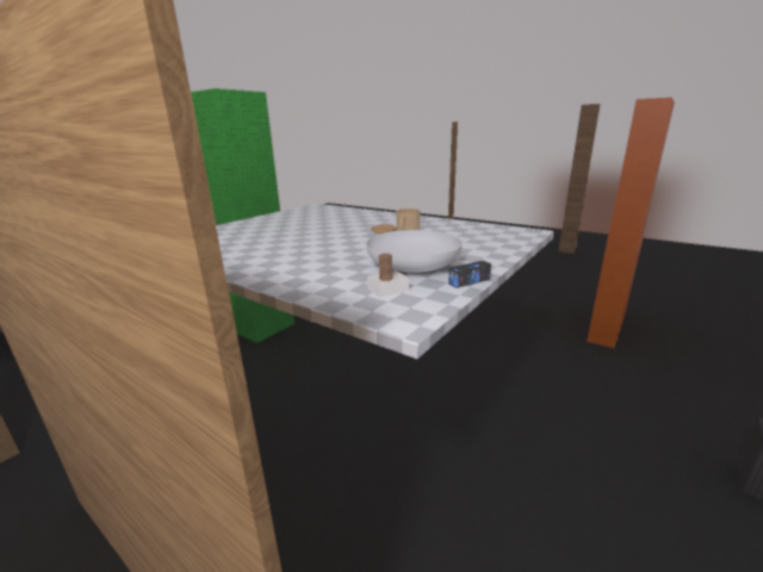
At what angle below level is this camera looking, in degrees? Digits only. 22
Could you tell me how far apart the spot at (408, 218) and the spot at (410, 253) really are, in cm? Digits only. 23.6
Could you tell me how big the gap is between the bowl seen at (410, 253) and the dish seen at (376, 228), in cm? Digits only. 22.4
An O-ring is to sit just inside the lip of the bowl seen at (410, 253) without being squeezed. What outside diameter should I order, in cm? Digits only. 25.2
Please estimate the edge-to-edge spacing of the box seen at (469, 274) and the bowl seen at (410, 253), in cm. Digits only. 3.8
